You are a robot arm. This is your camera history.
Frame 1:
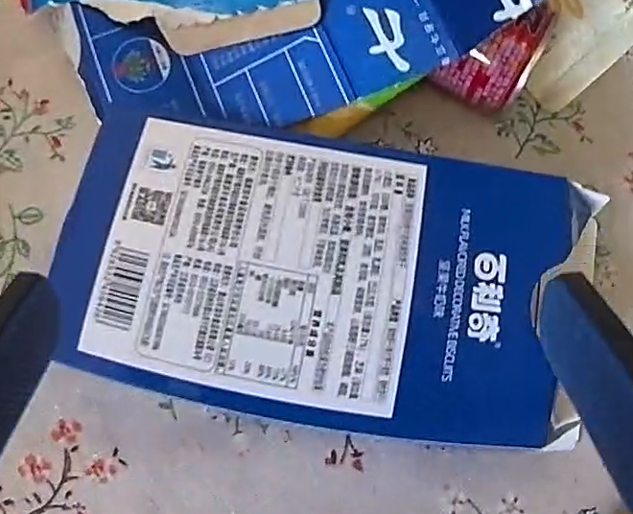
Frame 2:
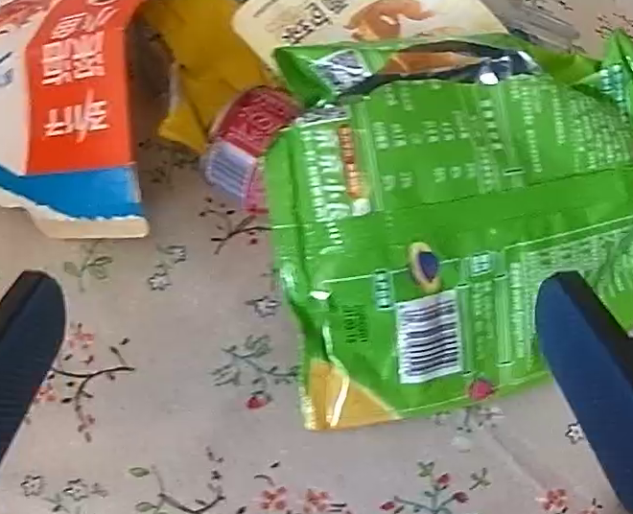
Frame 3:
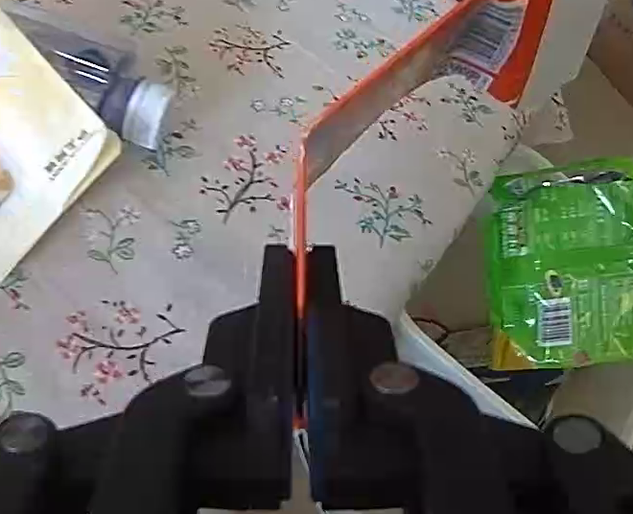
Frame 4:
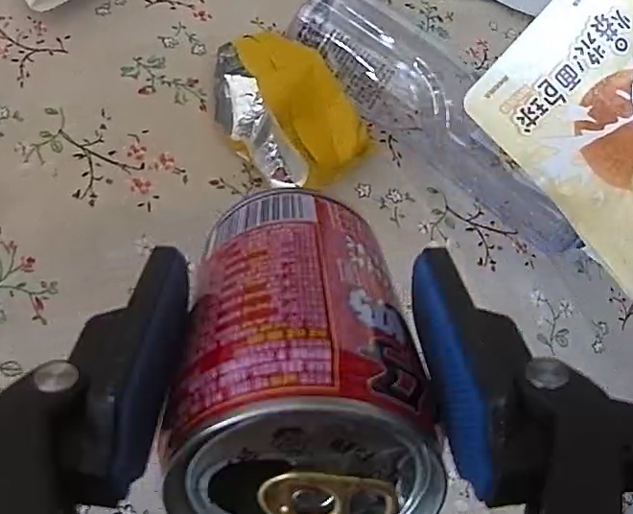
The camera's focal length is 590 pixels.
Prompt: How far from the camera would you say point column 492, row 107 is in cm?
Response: 24.1 cm

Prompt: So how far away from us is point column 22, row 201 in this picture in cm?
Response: 24.9 cm

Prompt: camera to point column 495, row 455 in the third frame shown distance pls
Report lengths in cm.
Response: 7.0 cm

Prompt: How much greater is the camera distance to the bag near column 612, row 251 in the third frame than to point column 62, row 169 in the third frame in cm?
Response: 13.7 cm

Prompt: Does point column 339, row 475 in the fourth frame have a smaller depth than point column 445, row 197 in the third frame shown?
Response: yes

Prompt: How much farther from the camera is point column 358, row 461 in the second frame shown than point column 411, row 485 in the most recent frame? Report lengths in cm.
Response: 12.9 cm

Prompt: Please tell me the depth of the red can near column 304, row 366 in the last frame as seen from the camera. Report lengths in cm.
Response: 8.8 cm

